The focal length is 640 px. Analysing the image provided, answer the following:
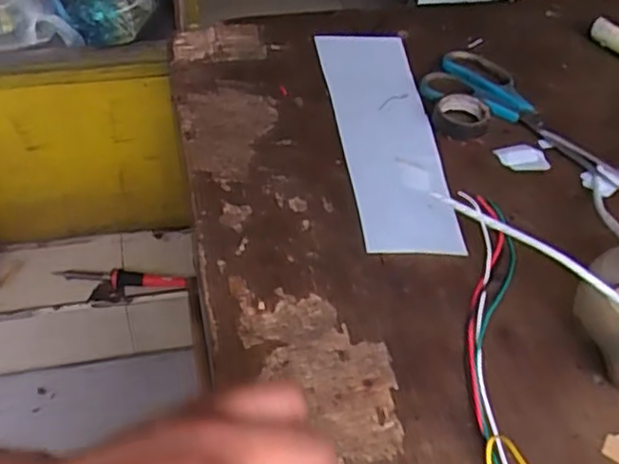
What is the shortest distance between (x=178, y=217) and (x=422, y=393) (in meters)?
0.770

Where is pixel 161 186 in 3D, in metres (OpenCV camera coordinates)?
(-0.243, -0.074, 1.026)

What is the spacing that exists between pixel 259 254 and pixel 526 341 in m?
0.183

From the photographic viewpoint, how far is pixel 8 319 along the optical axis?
38.53 inches

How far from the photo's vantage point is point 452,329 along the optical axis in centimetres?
41.9

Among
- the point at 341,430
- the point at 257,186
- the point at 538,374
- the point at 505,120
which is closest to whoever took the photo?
the point at 341,430

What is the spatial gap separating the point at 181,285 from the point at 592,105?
0.653 meters

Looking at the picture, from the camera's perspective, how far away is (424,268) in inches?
17.82

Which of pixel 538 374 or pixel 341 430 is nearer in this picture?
pixel 341 430

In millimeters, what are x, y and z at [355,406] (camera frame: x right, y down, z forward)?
(26, 101, 379)

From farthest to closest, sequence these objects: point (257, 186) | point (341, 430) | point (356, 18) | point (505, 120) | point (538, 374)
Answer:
point (356, 18) > point (505, 120) > point (257, 186) > point (538, 374) > point (341, 430)

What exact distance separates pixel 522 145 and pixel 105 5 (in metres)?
0.577

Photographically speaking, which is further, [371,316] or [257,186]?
[257,186]

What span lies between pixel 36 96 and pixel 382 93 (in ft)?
1.694

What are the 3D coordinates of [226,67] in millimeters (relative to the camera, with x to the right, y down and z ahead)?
(-80, -159, 609)

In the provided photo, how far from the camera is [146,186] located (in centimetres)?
102.1

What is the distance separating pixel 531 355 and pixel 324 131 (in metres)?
0.244

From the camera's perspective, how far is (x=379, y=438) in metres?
0.367

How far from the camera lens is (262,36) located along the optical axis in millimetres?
632

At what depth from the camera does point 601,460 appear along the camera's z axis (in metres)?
0.373

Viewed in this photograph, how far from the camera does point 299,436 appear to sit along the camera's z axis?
0.863ft

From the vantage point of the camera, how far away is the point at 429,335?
41.5cm

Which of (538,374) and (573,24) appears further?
(573,24)
